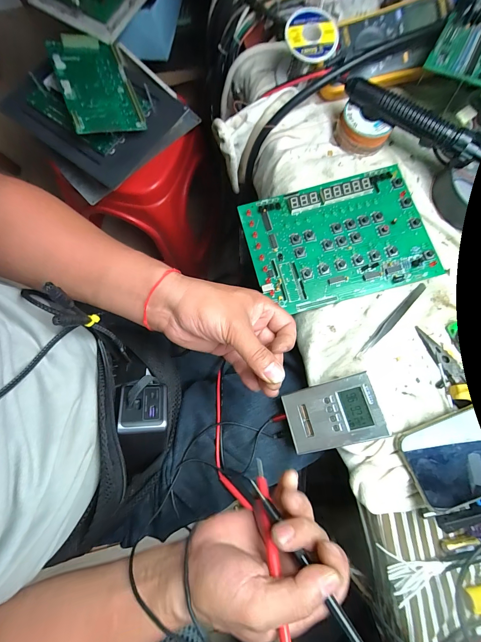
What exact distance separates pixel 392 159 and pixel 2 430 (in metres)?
0.515

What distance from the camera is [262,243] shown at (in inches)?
14.67

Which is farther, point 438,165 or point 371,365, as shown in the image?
point 438,165

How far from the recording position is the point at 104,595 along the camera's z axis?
0.805ft

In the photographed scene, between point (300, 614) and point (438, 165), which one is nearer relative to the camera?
point (300, 614)

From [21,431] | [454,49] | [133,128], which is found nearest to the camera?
[21,431]

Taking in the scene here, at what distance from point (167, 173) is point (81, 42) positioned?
9.66 inches

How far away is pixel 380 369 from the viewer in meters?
0.338

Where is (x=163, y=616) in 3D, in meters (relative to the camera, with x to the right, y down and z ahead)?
(-0.058, 0.224, 0.221)

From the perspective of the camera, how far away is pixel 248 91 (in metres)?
0.448

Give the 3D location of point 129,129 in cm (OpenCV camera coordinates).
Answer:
(-19.5, -33.7, 51.3)

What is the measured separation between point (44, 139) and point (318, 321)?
1.977 ft

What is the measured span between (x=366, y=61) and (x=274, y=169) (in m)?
0.162

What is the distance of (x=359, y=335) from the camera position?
1.139 ft

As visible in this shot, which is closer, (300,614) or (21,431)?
(300,614)

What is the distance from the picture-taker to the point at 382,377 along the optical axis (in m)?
0.336

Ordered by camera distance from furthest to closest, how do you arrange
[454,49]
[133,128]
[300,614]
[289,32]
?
[133,128] > [289,32] > [454,49] > [300,614]

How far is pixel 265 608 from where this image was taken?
0.194m

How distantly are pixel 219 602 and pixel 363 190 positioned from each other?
43.8 cm

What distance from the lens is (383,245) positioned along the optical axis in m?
0.360

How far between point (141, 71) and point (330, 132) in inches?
17.50

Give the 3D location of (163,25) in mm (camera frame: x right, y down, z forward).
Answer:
(-157, -600, 593)

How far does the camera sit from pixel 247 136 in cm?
42.3
